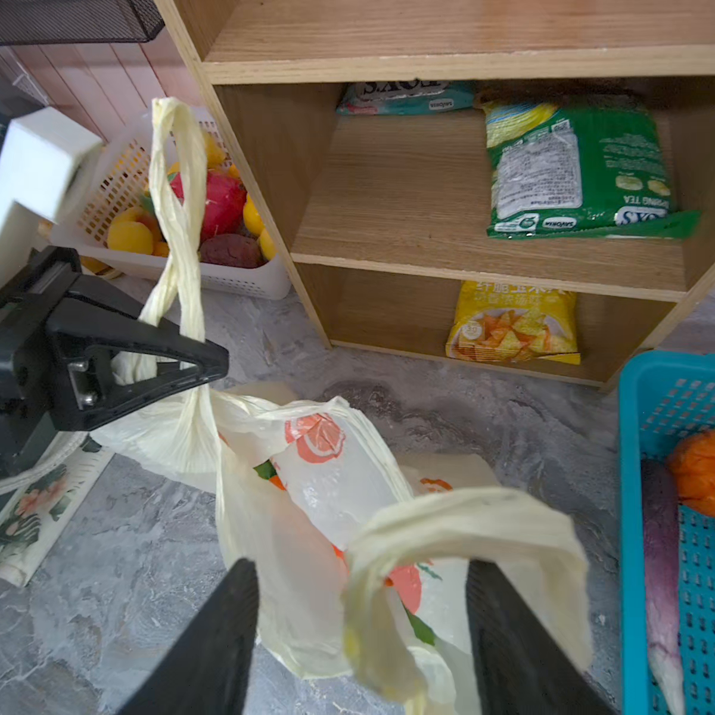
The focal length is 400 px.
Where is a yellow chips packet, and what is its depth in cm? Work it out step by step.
Position in the image: (512, 323)
Opposite edges: (454, 319), (575, 331)
Apparent span = √((575 - 454)² + (331 - 319)²) = 122 px
Physical span ≈ 12.3 cm
Distance = focal length · physical span / apparent span = 400 · 12.3 / 122 = 40.3 cm
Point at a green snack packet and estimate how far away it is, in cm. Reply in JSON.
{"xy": [576, 168], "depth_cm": 28.7}
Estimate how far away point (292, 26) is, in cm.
21.9
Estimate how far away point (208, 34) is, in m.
0.221
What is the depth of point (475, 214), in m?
0.336
